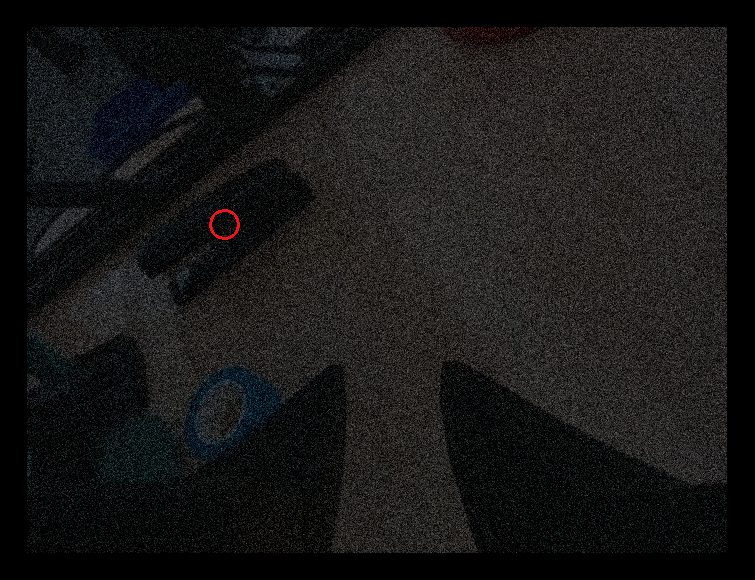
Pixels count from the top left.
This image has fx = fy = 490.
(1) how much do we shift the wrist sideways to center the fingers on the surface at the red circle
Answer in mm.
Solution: 111 mm left, more or less.
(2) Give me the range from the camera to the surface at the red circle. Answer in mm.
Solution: Somewhere near 396 mm.
